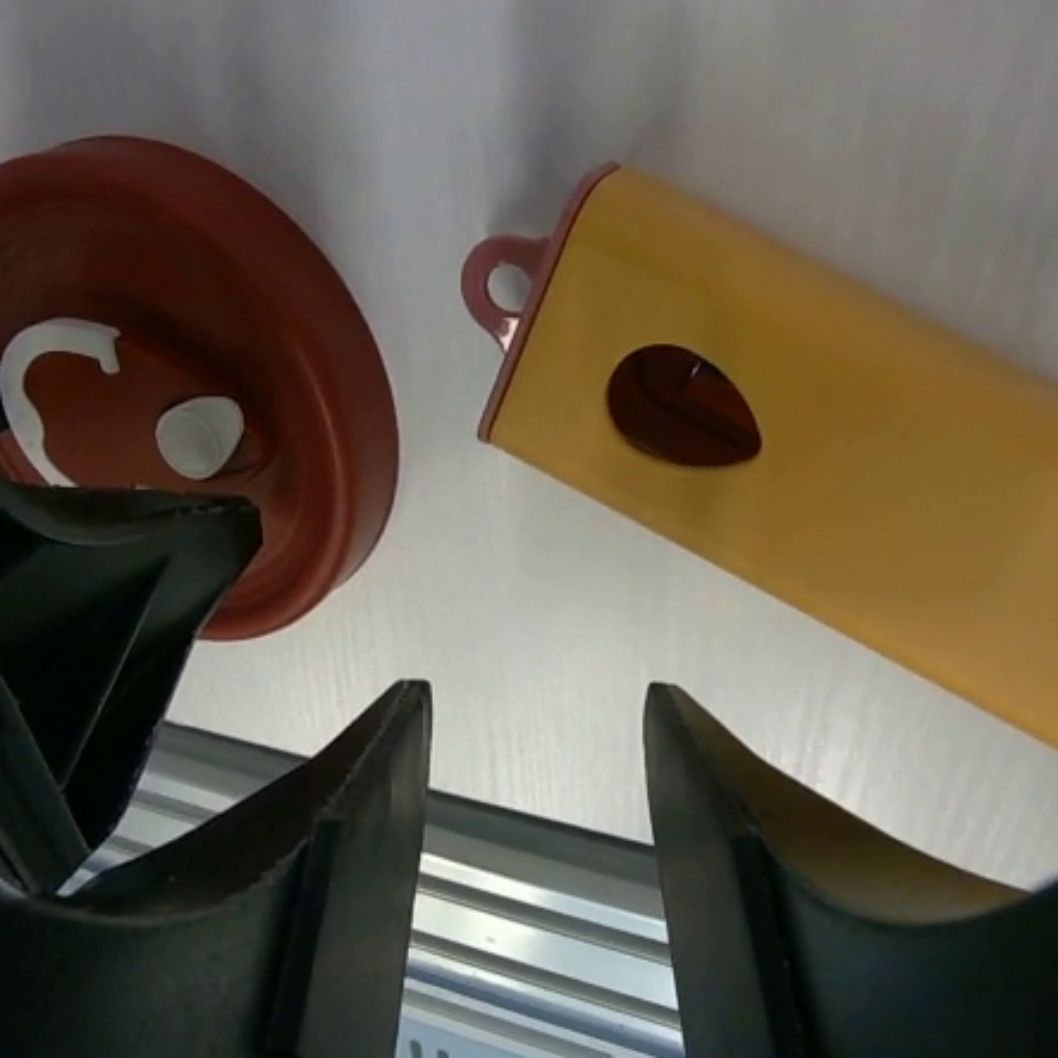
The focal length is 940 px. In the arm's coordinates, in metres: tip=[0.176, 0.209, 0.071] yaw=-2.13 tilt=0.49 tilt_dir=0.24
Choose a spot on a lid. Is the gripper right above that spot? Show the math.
Lid: pixel (158, 359)
Where the gripper would land: (640, 538)
Gap right in the image ≈ -0.099 m
Gap up in the image ≈ 0.034 m
Image right, in the arm's axes = (cos(yaw), sin(yaw)) = (cos(-2.13), sin(-2.13)) = (-0.531, -0.848)
Image up, in the arm's axes = (-sin(yaw), cos(yaw)) = (0.848, -0.531)
Move = gap right × image right + gap up × image up = -0.099 × (-0.531, -0.848) + 0.034 × (0.848, -0.531) = (0.081, 0.066) m
Target = tip + move = (0.176, 0.209) + (0.081, 0.066) = (0.257, 0.275) m
Distance to move = √(0.081² + 0.066²) = 0.104 m
Lined up (within 0.02 m)? 0.104 ≥ 0.02, so no
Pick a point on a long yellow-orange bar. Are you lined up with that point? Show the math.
Long yellow-orange bar: pixel (894, 552)
Where the gripper would land: (640, 538)
Gap right in the image ≈ 0.049 m
Gap up in the image ≈ 0.019 m
Image right, in the arm's axes = (cos(yaw), sin(yaw)) = (cos(-2.13), sin(-2.13)) = (-0.531, -0.848)
Image up, in the arm's axes = (-sin(yaw), cos(yaw)) = (0.848, -0.531)
Move = gap right × image right + gap up × image up = 0.049 × (-0.531, -0.848) + 0.019 × (0.848, -0.531) = (-0.010, -0.052) m
Target = tip + move = (0.176, 0.209) + (-0.010, -0.052) = (0.166, 0.157) m
Distance to move = √((-0.010)² + (-0.052)²) = 0.053 m
Lined up (within 0.02 m)? 0.053 ≥ 0.02, so no
